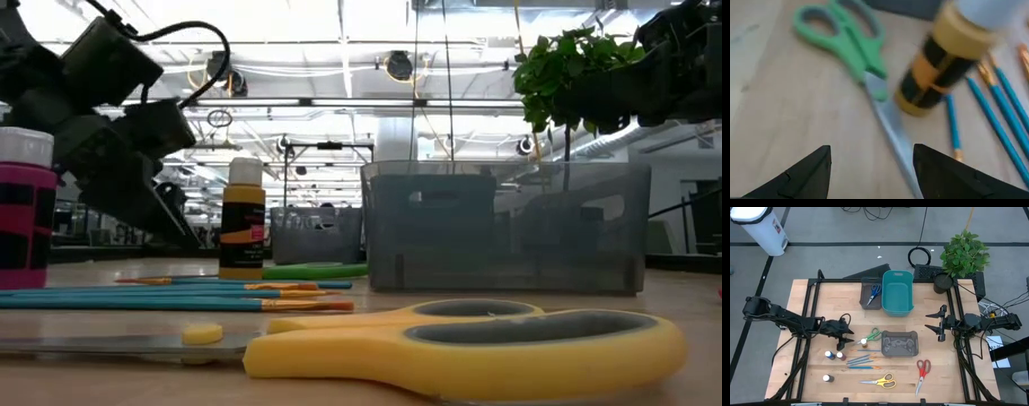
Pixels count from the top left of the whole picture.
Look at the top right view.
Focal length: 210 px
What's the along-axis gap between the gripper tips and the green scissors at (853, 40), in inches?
3.8 in.
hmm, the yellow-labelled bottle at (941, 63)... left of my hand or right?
Right.
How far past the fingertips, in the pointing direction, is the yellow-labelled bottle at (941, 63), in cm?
2.4 cm.
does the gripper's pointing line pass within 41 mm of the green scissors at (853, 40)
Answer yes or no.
No.
